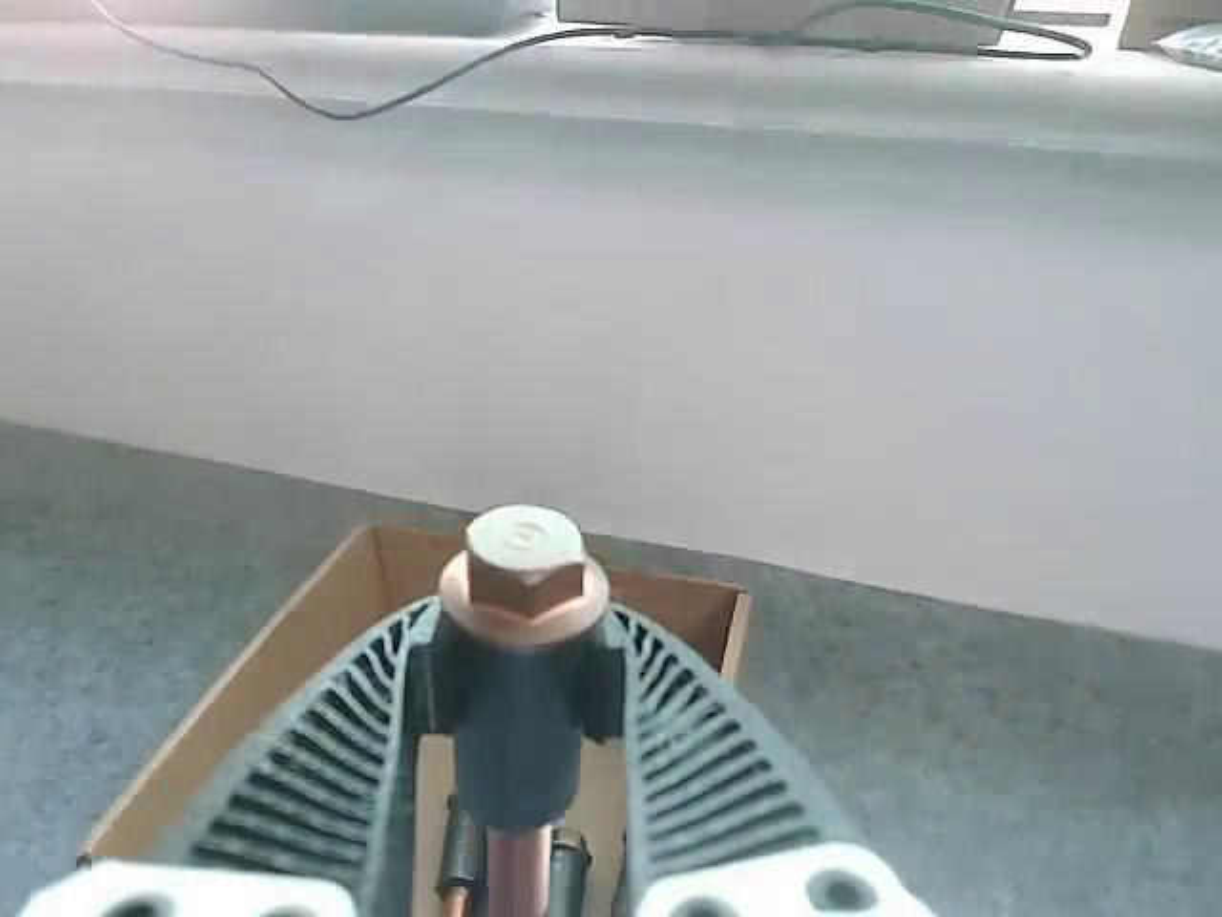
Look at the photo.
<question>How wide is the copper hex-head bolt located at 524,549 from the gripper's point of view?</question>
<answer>It measures about 1.5 centimeters.</answer>
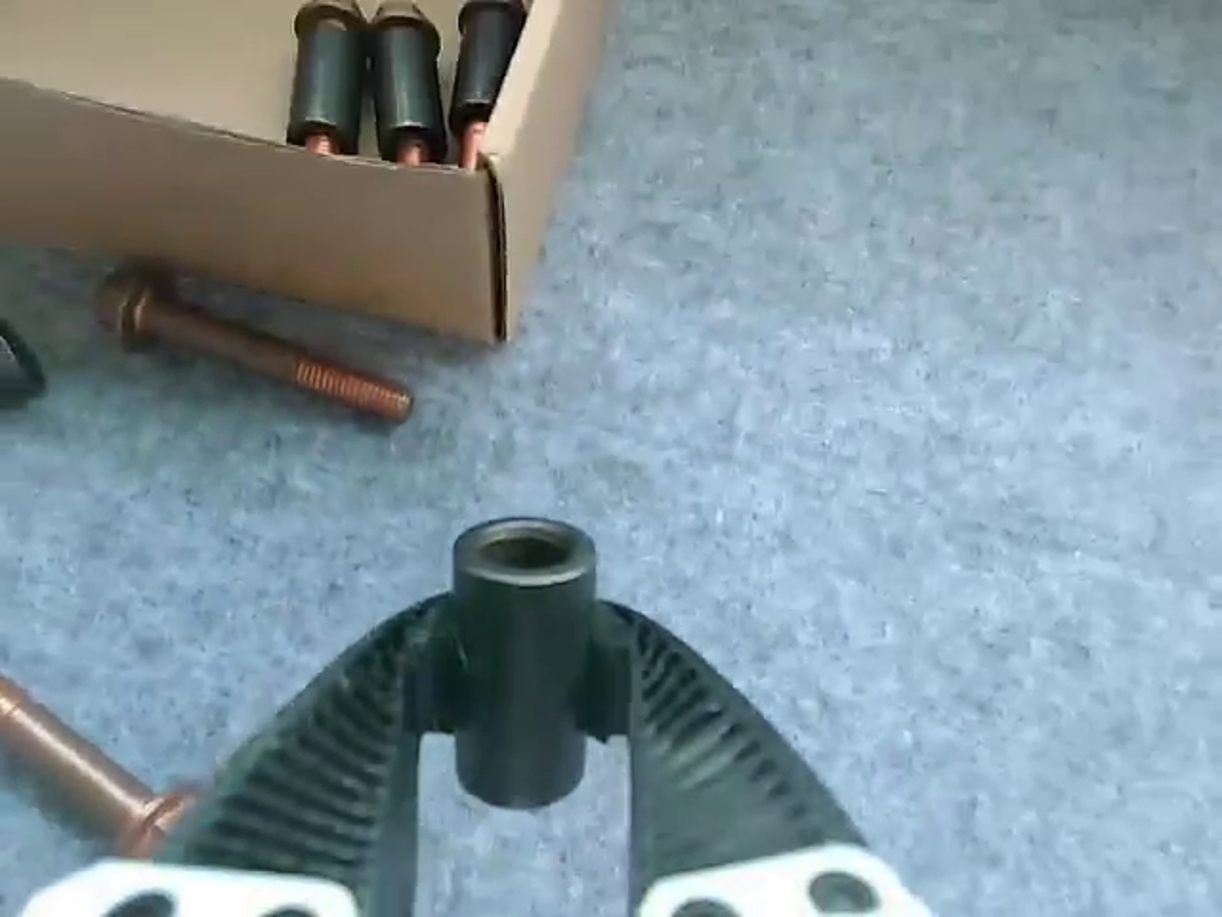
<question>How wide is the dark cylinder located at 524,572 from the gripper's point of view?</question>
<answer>It measures about 1.5 centimeters.</answer>
